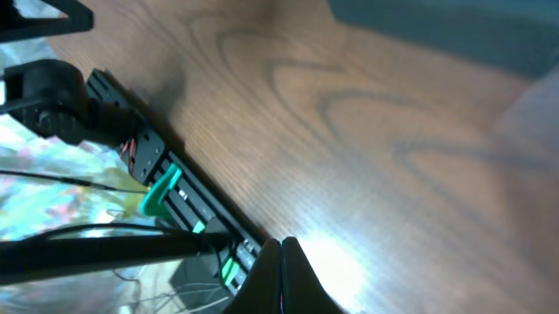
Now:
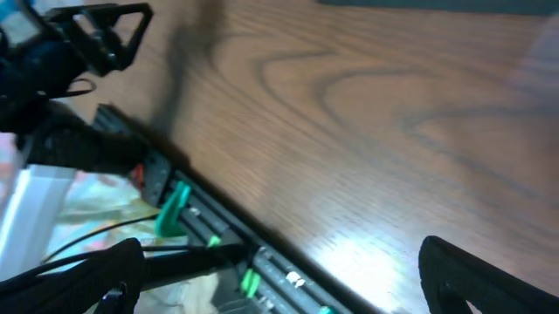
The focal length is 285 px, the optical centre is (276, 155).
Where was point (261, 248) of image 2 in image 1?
[244, 240]
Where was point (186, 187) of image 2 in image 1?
[178, 171]
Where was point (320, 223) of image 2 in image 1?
[303, 226]
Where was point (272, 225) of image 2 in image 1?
[258, 221]
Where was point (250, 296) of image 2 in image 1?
[227, 284]
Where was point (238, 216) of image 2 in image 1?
[226, 207]
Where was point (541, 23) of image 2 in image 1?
[525, 85]
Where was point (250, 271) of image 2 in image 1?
[230, 260]
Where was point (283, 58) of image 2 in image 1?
[293, 64]
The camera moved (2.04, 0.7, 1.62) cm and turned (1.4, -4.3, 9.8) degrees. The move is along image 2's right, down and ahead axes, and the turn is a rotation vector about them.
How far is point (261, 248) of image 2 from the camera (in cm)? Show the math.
Match in image 1: (244, 240)
Lens distortion: small
With the camera's turn undone = (244, 240) rotated by (-1.4, 4.3, -9.8) degrees = (281, 250)
Shift in x = 281 − 261 = 20 px
Pixels from centre = 281 − 276 = 5 px
Depth = (focal length × move right − pixels from centre × move ahead) ÷ shift = (285 × 2.04 − 5 × 1.62) ÷ 20 = (581.4 − 8.1) ÷ 20 = 573.3 ÷ 20 = 28.7 cm
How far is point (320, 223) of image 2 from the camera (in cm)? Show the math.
Match in image 1: (303, 226)
Lens distortion: small
With the camera's turn undone = (303, 226) rotated by (-1.4, 4.3, -9.8) degrees = (337, 227)
Shift in x = 337 − 320 = 17 px
Pixels from centre = 337 − 276 = 61 px
Depth = (focal length × move right − pixels from centre × move ahead) ÷ shift = (285 × 2.04 − 61 × 1.62) ÷ 17 = (581.4 − 98.82) ÷ 17 = 482.58 ÷ 17 = 28.4 cm
